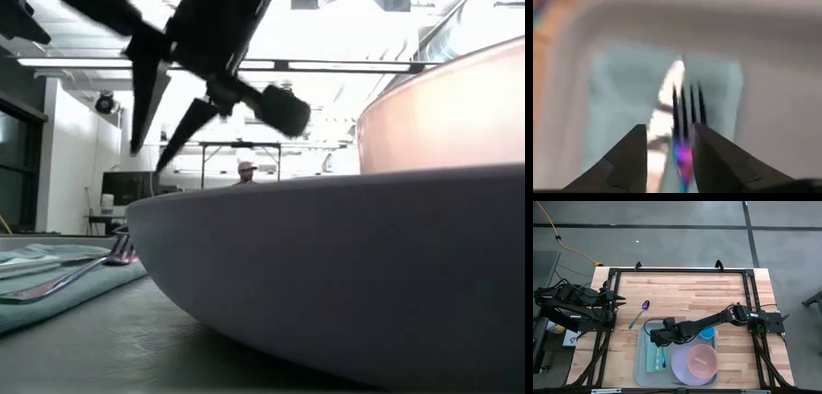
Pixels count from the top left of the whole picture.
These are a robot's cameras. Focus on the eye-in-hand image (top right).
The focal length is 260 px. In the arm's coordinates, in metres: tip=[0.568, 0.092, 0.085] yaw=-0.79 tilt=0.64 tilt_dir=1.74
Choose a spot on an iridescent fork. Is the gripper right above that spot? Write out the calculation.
Iridescent fork: pixel (683, 154)
Where the gripper would land: (719, 115)
Offset right in the image ≈ -0.025 m
Offset up in the image ≈ -0.029 m
Image right, in the arm's axes = (cos(yaw), sin(yaw)) = (cos(-0.79), sin(-0.79)) = (0.704, -0.710)
Image up, in the arm's axes = (-sin(yaw), cos(yaw)) = (0.710, 0.704)
Move = offset right · image right + offset up · image up = -0.025 · (0.704, -0.710) + (-0.029) · (0.710, 0.704) = (-0.038, -0.003) m
New position = tip + move = (0.568, 0.092) + (-0.038, -0.003) = (0.530, 0.089) m
Distance to move = √((-0.038)² + (-0.003)²) = 0.038 m
Lined up (within 0.02 m)? 0.038 ≥ 0.02, so no
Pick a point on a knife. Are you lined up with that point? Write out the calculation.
Knife: pixel (664, 101)
Where the gripper would land: (719, 115)
Offset right in the image ≈ -0.040 m
Offset up in the image ≈ 0.008 m
Image right, in the arm's axes = (cos(yaw), sin(yaw)) = (cos(-0.79), sin(-0.79)) = (0.704, -0.710)
Image up, in the arm's axes = (-sin(yaw), cos(yaw)) = (0.710, 0.704)
Move = offset right · image right + offset up · image up = -0.040 · (0.704, -0.710) + 0.008 · (0.710, 0.704) = (-0.022, 0.034) m
New position = tip + move = (0.568, 0.092) + (-0.022, 0.034) = (0.546, 0.126) m
Distance to move = √((-0.022)² + 0.034²) = 0.040 m
Lined up (within 0.02 m)? 0.040 ≥ 0.02, so no
